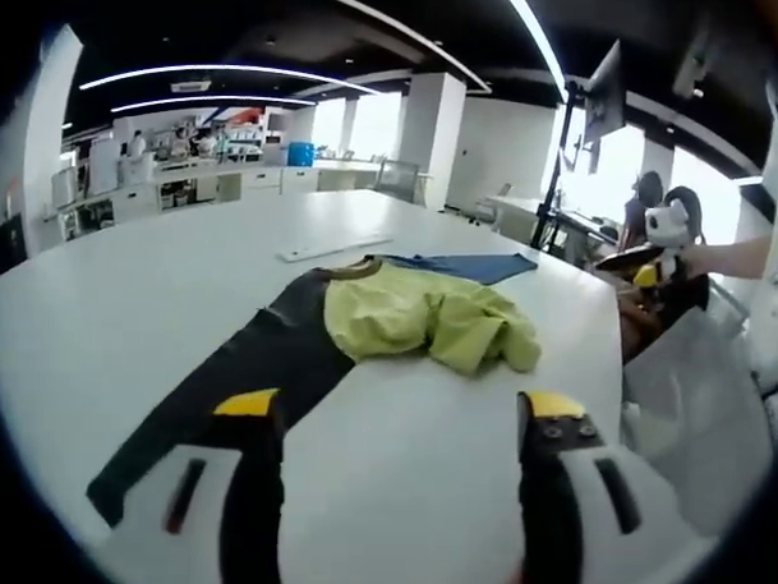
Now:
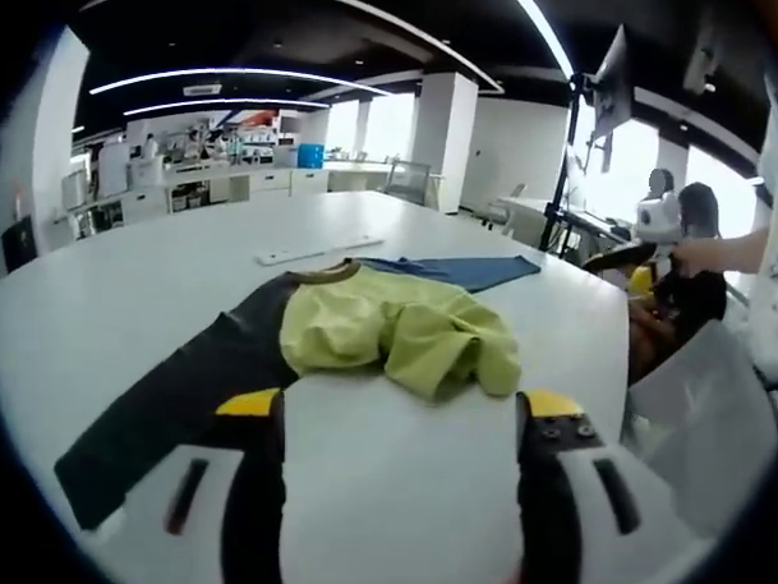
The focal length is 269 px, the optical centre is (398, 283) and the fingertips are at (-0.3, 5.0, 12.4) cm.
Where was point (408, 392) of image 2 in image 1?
[452, 371]
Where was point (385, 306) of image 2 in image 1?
[427, 296]
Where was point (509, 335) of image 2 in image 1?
[527, 321]
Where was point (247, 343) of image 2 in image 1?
[293, 336]
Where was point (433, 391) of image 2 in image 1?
[475, 367]
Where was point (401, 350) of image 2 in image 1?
[445, 334]
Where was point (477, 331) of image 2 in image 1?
[504, 316]
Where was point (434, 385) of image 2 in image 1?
[476, 362]
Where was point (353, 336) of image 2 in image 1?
[402, 324]
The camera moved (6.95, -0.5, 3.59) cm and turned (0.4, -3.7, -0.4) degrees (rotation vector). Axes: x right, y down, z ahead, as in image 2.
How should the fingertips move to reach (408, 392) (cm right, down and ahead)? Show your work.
Match in image 1: (452, 371)
Lens distortion: small
Without the rotation = (452, 371) rotated by (-0.4, 3.7, 0.4) degrees = (470, 375)
Parallax in x = 470 − 408 = 62 px
Pixels from centre = 470 − 398 = 72 px
Depth = (focal length × move right − pixels from centre × move ahead) / parallax = (269 × 6.95 − 72 × 3.59) / 62 = (1869.55 − 258.48) / 62 = 1611.07 / 62 = 26.0 cm
Right of the camera ≈ 1.1 cm
Down from the camera ≈ 11.2 cm
Offset = (right, down, depth) − fingertips = (1.1, 11.2, 26.0) − (-0.3, 5.0, 12.4) = (1.4, 6.2, 13.6) cm
Between the fingers? no
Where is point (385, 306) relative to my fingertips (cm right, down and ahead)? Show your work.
Match in image 1: (427, 296)
Lens distortion: small
Without the rotation = (427, 296) rotated by (-0.4, 3.7, 0.4) degrees = (445, 298)
Parallax in x = 445 − 385 = 60 px
Pixels from centre = 445 − 398 = 47 px
Depth = (focal length × move right − pixels from centre × move ahead) / parallax = (269 × 6.95 − 47 × 3.59) / 60 = (1869.55 − 168.73) / 60 = 1700.82 / 60 = 28.3 cm
Right of the camera = (x − centre x) × depth / focal length = (385 − 398) × 28.3 / 269 = -1.4 cm
Down from the camera = (y − centre y) × depth / focal length = (306 − 283) × 28.3 / 269 = 2.4 cm
Offset = (right, down, depth) − fingertips = (-1.4, 2.4, 28.3) − (-0.3, 5.0, 12.4) = (-1.1, -2.6, 15.9) cm
Between the fingers? no
